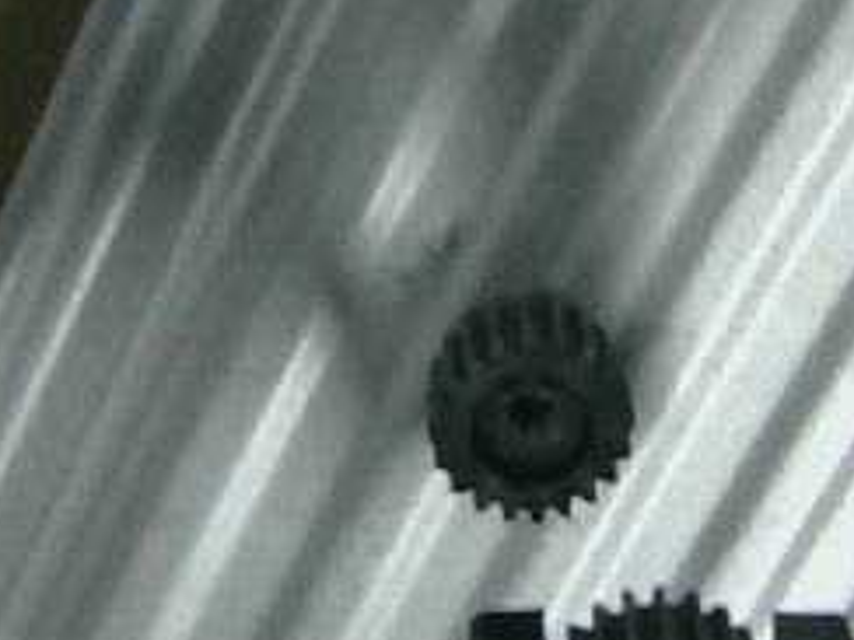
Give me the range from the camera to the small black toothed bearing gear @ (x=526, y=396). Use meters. ~0.169m
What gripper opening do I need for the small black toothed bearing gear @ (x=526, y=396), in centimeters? ~2.1cm
